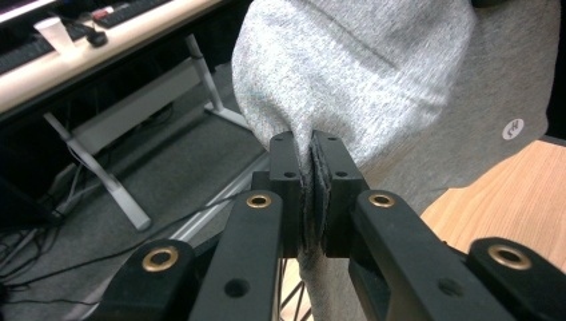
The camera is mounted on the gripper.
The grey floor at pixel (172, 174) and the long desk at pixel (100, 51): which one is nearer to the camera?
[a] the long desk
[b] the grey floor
a

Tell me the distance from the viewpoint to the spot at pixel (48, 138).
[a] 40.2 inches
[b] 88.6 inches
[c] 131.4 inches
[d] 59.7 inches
d

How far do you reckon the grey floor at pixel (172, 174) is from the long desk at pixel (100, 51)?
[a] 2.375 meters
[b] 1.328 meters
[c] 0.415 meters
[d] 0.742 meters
d

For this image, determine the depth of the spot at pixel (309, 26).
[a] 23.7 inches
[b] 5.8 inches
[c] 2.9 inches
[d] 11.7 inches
b

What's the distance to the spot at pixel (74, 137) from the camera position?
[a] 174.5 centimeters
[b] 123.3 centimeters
b

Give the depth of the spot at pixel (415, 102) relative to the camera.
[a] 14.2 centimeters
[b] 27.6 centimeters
a

